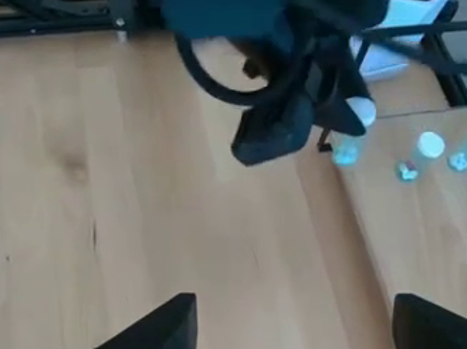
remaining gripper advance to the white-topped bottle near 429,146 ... 37 cm
